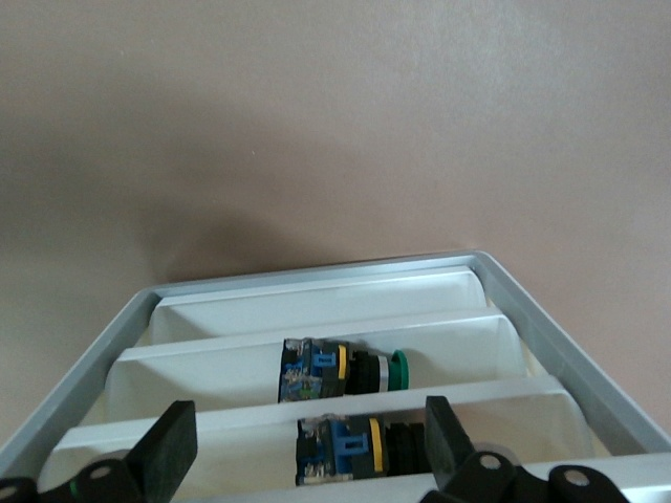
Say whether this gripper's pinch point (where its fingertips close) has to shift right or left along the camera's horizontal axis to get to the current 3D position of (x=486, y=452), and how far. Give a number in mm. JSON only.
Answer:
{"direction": "right", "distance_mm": 50}

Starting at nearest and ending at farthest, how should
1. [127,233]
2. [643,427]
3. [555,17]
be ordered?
[643,427] → [555,17] → [127,233]

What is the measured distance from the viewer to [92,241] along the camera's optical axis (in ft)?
1.065

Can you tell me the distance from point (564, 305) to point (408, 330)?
7.24 inches

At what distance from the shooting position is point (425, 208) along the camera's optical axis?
0.316m

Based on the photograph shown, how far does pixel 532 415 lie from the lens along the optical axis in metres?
0.192

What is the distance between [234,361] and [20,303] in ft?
0.747

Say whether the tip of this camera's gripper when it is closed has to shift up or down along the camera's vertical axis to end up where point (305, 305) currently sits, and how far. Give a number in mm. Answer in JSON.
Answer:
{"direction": "up", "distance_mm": 23}

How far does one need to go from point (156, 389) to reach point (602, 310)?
0.367 m

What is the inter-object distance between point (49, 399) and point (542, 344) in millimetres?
265

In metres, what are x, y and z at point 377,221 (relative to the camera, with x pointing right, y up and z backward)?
(0.031, 0.027, -0.321)

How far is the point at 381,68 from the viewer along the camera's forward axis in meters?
0.274

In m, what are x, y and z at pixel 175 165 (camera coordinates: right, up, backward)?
(-0.121, 0.067, -0.300)

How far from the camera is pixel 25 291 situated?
0.343m

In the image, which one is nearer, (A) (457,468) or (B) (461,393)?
(A) (457,468)

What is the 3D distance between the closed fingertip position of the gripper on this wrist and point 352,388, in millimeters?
75

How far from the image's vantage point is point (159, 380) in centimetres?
26.2

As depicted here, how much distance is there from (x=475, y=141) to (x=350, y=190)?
98mm

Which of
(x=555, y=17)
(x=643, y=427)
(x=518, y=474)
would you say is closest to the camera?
(x=518, y=474)

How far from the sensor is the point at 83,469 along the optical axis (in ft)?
0.346

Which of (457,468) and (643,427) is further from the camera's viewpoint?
(643,427)

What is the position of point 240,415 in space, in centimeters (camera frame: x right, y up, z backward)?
(-4.8, -7.8, -19.8)

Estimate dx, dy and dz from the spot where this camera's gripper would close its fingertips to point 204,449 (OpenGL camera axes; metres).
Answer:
(-0.055, -0.032, -0.032)

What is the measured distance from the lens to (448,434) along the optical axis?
121 millimetres

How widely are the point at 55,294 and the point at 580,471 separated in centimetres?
39.1

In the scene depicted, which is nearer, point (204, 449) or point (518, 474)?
point (518, 474)

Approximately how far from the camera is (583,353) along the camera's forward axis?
0.201 m
